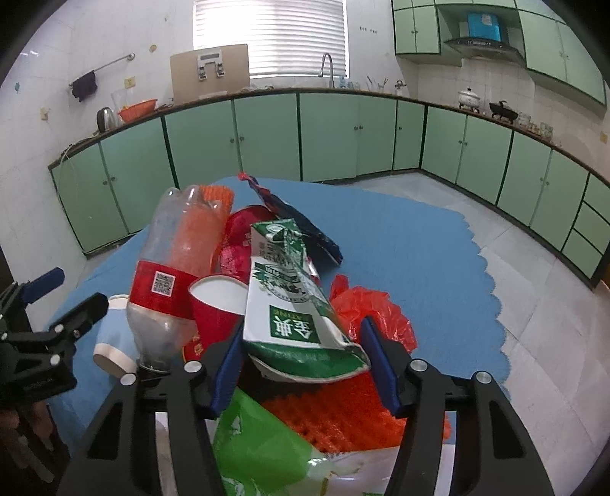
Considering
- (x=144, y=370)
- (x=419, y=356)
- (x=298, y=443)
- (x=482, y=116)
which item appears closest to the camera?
(x=298, y=443)

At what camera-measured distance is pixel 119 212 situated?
45.50 inches

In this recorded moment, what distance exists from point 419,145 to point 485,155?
0.74 metres

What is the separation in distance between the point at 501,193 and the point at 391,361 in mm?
2134

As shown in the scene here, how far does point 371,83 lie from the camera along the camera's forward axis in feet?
6.12

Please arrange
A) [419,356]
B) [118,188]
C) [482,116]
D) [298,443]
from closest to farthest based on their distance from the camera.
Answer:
[298,443] < [419,356] < [118,188] < [482,116]

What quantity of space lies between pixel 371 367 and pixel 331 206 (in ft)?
1.07

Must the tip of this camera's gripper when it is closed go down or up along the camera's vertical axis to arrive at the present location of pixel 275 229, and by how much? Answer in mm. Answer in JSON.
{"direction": "up", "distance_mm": 57}

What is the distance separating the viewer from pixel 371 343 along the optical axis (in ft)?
0.31

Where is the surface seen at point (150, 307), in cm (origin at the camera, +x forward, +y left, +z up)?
(12.2, 9.8, -3.0)

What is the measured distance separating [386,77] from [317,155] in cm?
149.5

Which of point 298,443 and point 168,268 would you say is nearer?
point 298,443

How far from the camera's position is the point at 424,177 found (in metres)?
2.06

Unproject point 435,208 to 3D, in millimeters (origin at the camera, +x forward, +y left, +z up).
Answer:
(373, -236, 95)

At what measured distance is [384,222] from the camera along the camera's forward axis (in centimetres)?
33.9

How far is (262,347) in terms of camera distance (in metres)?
0.09

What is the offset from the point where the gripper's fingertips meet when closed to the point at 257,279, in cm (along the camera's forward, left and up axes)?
(0.1, 2.9, 2.5)

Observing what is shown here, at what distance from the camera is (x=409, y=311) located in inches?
8.25

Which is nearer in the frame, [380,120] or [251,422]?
[251,422]

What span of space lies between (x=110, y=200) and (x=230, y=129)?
0.92 meters

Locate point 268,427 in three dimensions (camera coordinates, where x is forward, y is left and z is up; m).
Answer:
(0.090, 0.018, -0.081)

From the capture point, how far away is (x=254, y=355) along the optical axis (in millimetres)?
95

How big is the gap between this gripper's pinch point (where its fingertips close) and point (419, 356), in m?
0.11

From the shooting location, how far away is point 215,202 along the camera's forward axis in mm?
170

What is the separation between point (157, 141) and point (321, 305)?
1.49 m

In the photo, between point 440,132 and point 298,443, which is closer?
point 298,443

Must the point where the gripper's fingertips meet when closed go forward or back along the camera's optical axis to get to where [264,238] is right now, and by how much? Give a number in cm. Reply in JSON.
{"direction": "forward", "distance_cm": 2.6}
